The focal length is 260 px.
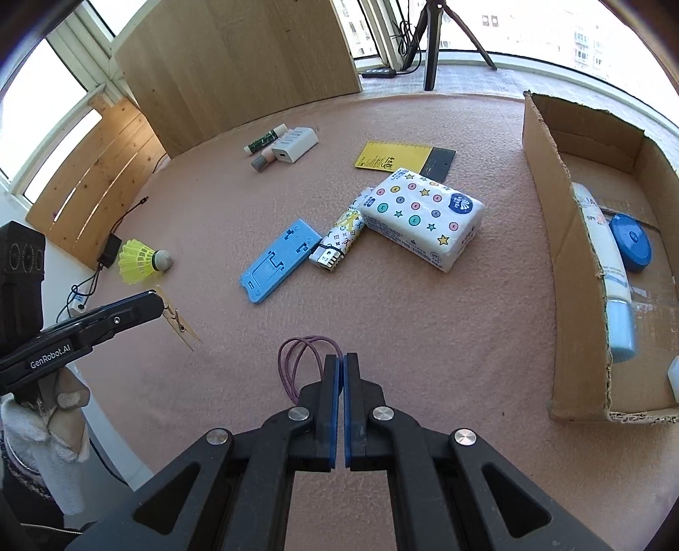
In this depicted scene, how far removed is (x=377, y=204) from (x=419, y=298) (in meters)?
0.07

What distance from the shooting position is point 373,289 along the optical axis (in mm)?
179

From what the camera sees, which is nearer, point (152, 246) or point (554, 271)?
point (554, 271)

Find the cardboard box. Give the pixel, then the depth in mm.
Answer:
(564, 263), 113 mm

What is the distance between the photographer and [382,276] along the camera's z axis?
0.18 meters

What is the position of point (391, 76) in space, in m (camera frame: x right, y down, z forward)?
(0.089, -0.388, 0.338)

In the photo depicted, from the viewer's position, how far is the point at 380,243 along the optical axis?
0.634 ft

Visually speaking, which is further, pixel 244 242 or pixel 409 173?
pixel 244 242

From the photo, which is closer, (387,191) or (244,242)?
(387,191)

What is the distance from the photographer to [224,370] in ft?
0.63

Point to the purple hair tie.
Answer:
(293, 362)

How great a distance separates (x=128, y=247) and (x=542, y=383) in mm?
451

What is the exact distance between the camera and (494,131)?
0.21 metres

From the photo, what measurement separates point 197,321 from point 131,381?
142mm

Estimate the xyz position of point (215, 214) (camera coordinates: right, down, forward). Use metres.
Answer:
(-0.159, -0.101, 0.296)

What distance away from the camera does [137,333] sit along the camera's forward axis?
0.26m

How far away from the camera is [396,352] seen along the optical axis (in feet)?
0.51

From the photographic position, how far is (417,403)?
0.14 meters

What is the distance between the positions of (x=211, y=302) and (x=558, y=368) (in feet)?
0.92
